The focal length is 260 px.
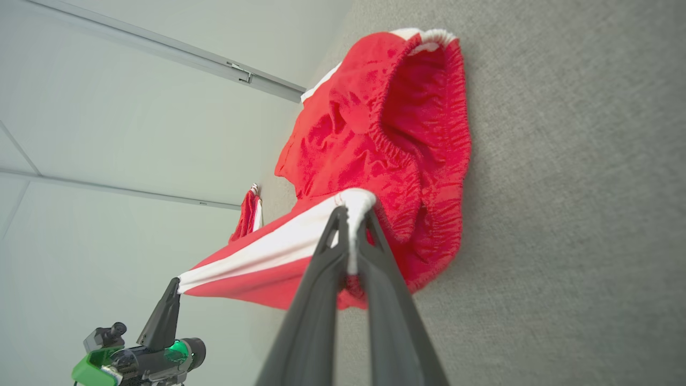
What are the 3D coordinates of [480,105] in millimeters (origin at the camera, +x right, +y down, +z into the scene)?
(71, -45, 137)

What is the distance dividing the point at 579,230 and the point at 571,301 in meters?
0.030

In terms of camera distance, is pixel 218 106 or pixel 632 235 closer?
pixel 632 235

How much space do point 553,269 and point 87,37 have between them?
3.140 feet

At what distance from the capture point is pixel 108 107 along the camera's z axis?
803 mm

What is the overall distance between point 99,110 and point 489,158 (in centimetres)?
109.8

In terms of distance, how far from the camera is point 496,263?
13.1cm

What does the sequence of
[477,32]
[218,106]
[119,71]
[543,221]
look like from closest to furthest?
[543,221] < [477,32] < [119,71] < [218,106]

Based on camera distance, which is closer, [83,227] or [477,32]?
[477,32]

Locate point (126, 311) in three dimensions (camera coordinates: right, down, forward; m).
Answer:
(-0.960, 0.529, 1.144)

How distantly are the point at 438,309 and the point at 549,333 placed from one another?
59mm

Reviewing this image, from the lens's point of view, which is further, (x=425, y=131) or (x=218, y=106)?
(x=218, y=106)

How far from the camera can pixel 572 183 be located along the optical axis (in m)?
0.104

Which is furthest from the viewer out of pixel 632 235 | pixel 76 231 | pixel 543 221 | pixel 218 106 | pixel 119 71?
pixel 76 231

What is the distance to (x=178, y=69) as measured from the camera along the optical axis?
72.5 centimetres

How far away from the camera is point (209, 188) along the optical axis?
1321 millimetres

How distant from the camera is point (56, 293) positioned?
102.4 centimetres

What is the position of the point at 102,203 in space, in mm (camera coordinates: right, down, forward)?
(-1119, 57, 1203)

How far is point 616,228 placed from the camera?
3.67 inches

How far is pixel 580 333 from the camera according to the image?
105mm

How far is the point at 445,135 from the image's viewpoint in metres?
0.153

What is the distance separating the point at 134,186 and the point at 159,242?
29.0 centimetres

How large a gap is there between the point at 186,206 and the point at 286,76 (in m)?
0.983
